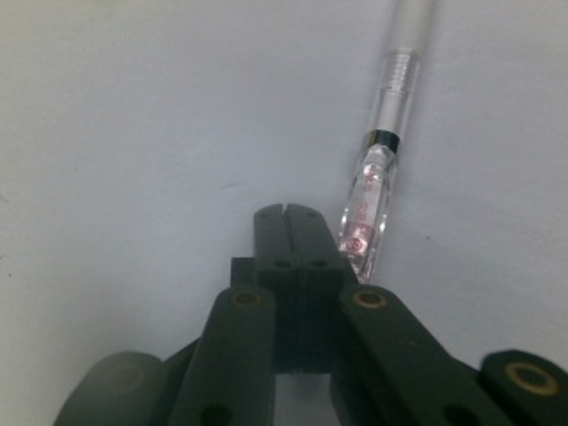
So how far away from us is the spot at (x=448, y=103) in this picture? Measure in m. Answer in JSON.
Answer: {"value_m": 0.129}
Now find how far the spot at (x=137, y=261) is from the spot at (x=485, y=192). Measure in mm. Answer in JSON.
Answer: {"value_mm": 107}
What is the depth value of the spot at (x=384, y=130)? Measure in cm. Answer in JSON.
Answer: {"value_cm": 12.5}
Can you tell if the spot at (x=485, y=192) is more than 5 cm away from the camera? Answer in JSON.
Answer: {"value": true}
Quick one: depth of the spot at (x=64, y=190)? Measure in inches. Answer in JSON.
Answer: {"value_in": 4.8}
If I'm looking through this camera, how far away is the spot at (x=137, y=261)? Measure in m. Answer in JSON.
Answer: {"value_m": 0.115}
